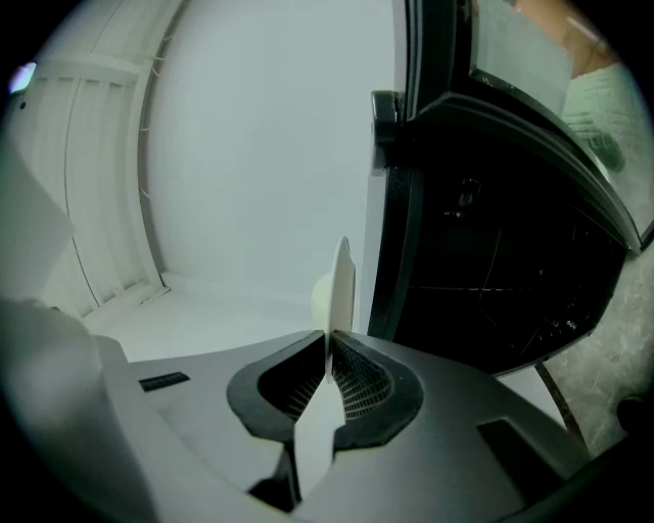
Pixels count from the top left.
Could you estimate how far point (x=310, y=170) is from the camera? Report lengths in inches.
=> 23.5 inches.
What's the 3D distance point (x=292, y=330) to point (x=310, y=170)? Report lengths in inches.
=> 30.3 inches.
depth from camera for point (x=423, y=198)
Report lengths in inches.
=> 4.7 inches.
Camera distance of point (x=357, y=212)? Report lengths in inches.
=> 24.7 inches.
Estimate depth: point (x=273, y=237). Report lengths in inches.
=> 28.9 inches.
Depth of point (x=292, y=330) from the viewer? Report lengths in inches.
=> 29.4 inches.
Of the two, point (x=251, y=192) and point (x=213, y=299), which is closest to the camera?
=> Point (x=251, y=192).
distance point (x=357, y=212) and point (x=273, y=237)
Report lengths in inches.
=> 16.4 inches.
